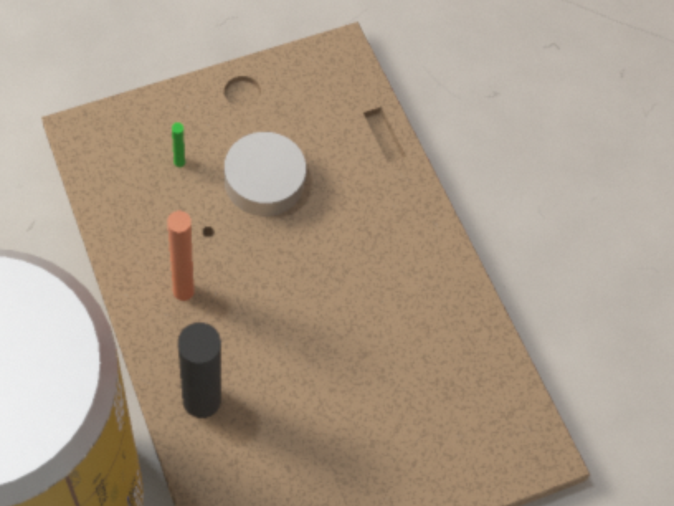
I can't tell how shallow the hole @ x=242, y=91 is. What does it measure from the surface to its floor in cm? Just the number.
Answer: 0.4
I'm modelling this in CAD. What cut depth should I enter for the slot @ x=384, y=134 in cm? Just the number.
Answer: 0.4
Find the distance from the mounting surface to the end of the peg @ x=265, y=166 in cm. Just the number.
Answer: 1.0
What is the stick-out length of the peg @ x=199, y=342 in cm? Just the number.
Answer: 5.0
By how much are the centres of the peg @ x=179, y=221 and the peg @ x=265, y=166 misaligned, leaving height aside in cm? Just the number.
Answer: 5.1
